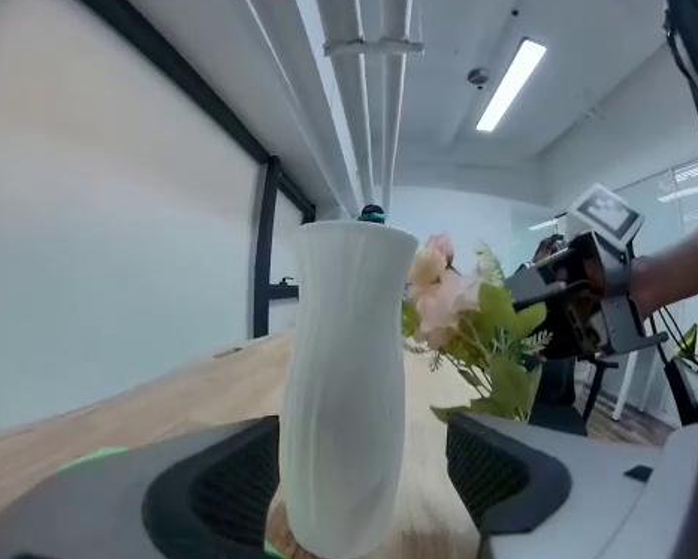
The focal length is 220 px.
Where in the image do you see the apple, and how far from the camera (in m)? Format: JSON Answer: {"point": null, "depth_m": null}
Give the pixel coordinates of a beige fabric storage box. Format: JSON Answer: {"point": null}
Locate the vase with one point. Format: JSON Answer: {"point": [343, 378]}
